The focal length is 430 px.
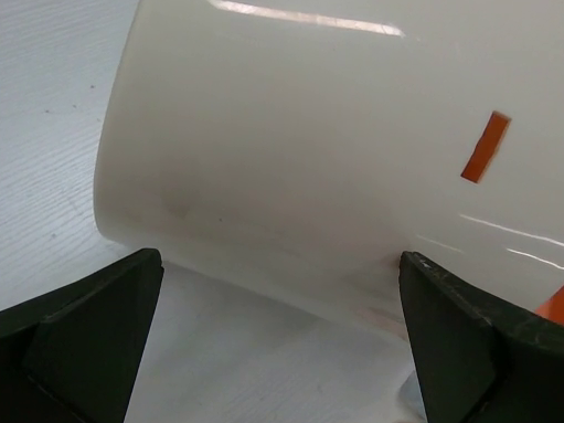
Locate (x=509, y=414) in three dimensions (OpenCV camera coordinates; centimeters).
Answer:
(3.8, 3.4, 7.1)

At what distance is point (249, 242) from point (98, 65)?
25.7cm

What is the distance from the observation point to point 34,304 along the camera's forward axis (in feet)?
0.317

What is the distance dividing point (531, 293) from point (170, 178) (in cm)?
13.2

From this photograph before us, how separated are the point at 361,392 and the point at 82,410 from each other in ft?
1.005

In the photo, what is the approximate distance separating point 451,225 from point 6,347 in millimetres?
126

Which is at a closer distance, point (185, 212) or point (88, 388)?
point (88, 388)

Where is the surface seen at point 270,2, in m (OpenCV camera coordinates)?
(-0.003, -0.060, 0.123)

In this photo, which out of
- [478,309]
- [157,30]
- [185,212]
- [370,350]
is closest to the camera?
[478,309]

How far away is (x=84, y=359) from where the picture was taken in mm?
99

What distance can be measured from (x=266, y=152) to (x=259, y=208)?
20 mm

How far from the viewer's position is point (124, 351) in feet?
0.398

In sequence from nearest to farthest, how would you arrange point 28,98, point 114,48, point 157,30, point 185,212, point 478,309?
point 478,309
point 157,30
point 185,212
point 28,98
point 114,48

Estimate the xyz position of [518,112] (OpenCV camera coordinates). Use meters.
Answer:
(0.074, -0.031, 0.133)

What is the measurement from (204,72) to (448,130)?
0.251 ft

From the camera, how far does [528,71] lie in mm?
132

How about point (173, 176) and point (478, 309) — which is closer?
point (478, 309)

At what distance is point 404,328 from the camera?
0.560 feet

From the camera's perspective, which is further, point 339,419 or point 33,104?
point 339,419

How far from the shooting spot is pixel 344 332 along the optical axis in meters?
0.366

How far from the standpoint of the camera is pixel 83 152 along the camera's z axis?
324mm

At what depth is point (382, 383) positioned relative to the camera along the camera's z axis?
0.369 meters

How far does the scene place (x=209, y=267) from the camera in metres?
0.171
